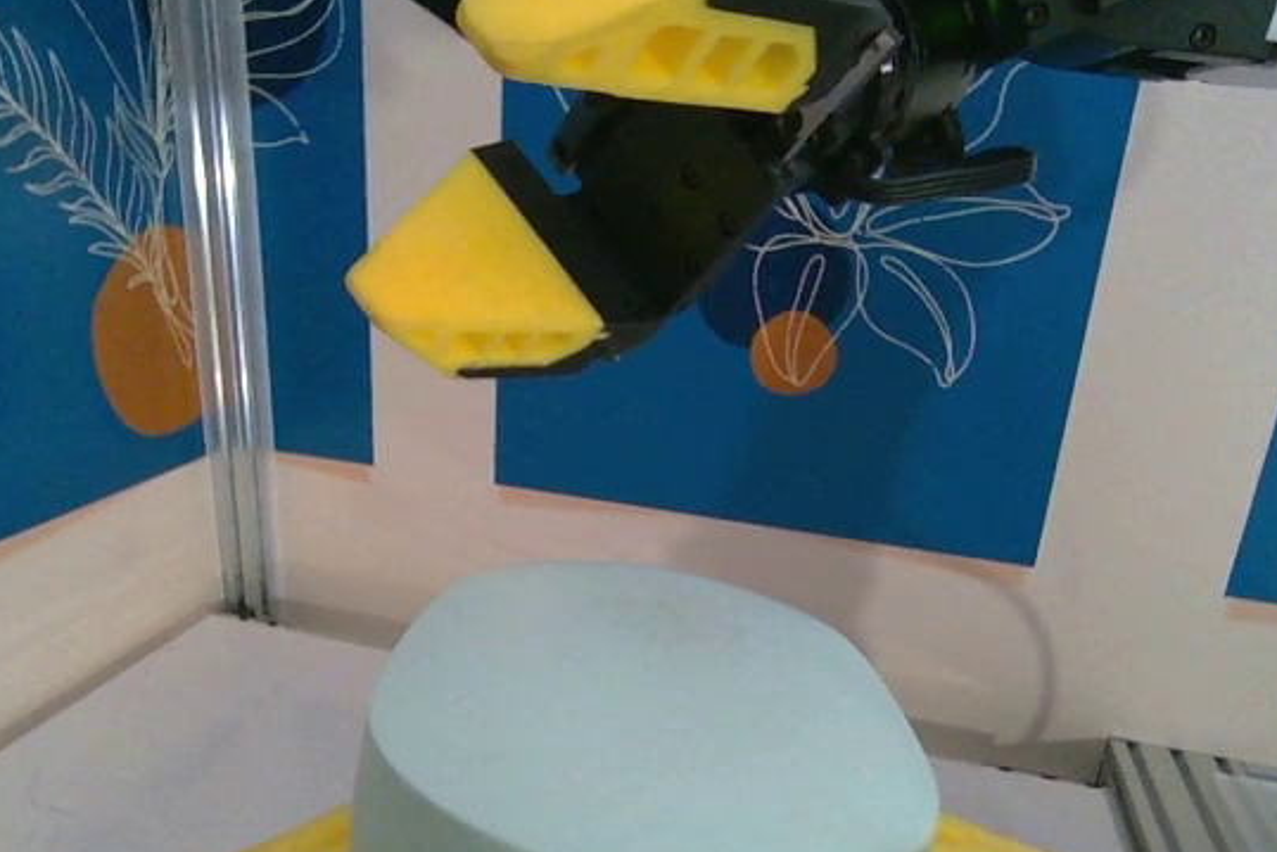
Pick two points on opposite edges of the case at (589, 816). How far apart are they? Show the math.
Actual span ≈ 4.0 cm
Opposite edges: (354, 816), (938, 816)
Span in pixels = 938 - 354 = 584 px
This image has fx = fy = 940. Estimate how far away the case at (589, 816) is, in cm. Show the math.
Depth = focal length × actual span / span in pixels = 940 × 4.0 / 584 = 6.4 cm
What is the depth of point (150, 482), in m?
0.73
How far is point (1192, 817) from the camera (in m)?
0.60
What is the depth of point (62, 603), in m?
0.66
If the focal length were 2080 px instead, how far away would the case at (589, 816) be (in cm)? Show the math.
Depth = focal length × actual span / span in pixels = 2080 × 4.0 / 584 = 14.2 cm
